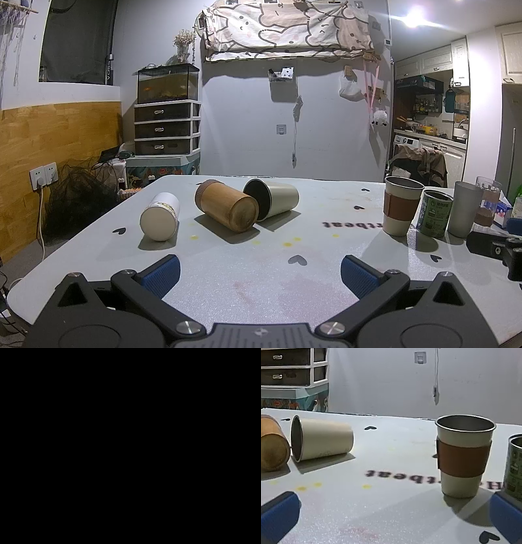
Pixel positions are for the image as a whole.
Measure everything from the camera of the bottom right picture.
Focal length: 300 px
1. Work out how far the wooden cup seen at (268, 444) is from the beige cup seen at (321, 439).
(a) 0.20 m (b) 0.09 m
b
2. Out of the wooden cup seen at (268, 444) and the sleeved metal cup seen at (465, 461), which is closer in?
(a) the wooden cup (b) the sleeved metal cup
b
3. the sleeved metal cup seen at (465, 461) how wide
(a) 0.07 m (b) 0.21 m (c) 0.04 m (d) 0.12 m
a
4. I'd like the real length of the sleeved metal cup seen at (465, 461), please.
(a) 0.04 m (b) 0.12 m (c) 0.07 m
b
5. the depth at the beige cup seen at (321, 439)?
(a) 0.28 m (b) 0.50 m
b
